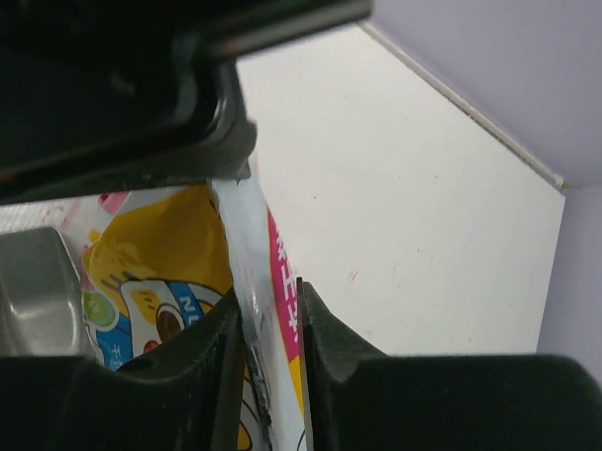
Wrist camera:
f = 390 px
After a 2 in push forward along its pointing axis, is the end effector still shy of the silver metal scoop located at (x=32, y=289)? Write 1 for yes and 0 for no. 1
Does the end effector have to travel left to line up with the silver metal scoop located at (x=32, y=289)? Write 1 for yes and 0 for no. 1
